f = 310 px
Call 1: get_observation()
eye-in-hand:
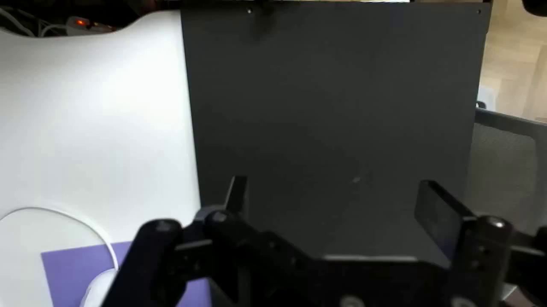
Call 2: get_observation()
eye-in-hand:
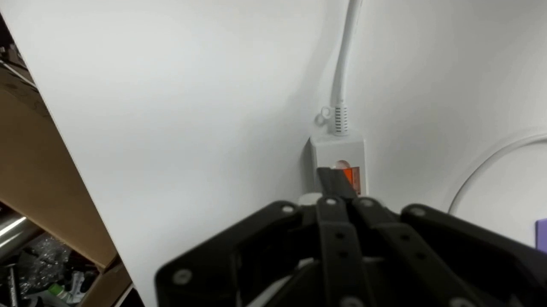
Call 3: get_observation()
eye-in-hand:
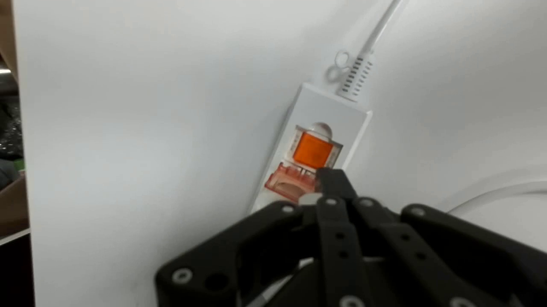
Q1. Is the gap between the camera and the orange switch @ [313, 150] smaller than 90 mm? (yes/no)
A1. No

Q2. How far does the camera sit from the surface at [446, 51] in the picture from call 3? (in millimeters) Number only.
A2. 205

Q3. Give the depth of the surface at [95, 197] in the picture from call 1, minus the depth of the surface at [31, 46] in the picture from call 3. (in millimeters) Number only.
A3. 284

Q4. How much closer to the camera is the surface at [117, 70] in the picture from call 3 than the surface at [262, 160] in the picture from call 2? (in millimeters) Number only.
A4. 61

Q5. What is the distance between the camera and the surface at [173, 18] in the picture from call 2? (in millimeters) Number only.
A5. 295

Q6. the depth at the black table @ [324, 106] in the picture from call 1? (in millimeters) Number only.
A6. 642

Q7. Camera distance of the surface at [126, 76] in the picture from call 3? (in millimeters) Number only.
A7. 267

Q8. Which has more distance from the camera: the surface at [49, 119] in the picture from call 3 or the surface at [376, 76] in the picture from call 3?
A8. surface at [49, 119] in the picture from call 3

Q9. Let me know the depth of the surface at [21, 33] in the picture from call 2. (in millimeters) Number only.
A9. 303

